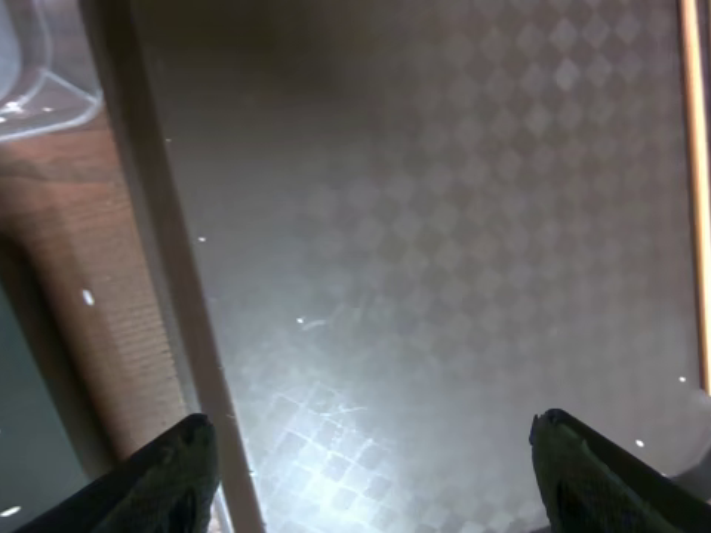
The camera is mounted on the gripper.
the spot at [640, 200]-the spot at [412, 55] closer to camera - the spot at [412, 55]
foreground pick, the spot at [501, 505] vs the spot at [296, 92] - the spot at [296, 92]
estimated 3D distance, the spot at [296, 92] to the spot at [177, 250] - 8.0 centimetres
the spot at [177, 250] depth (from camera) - 19.4 centimetres
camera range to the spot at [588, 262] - 24.0 centimetres
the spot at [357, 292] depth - 21.4 centimetres
